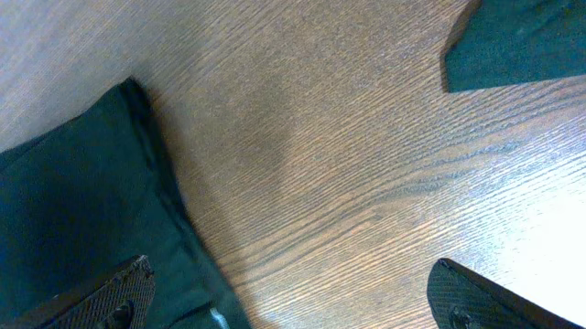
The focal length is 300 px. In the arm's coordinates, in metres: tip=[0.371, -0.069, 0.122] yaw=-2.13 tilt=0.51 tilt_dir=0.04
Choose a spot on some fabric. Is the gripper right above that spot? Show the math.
Fabric: pixel (92, 209)
Spot straight below the gripper: (344, 207)
Offset right in the image ≈ -0.258 m
Offset up in the image ≈ -0.018 m
Image right, in the arm's axes = (cos(yaw), sin(yaw)) = (cos(-2.13), sin(-2.13)) = (-0.531, -0.848)
Image up, in the arm's axes = (-sin(yaw), cos(yaw)) = (0.848, -0.531)
Move = offset right × image right + offset up × image up = -0.258 × (-0.531, -0.848) + (-0.018) × (0.848, -0.531) = (0.122, 0.228) m
Goal = tip + move = (0.371, -0.069) + (0.122, 0.228) = (0.493, 0.159) m
Distance to move = √(0.122² + 0.228²) = 0.259 m
Lined up (within 0.02 m)? 0.259 ≥ 0.02, so no
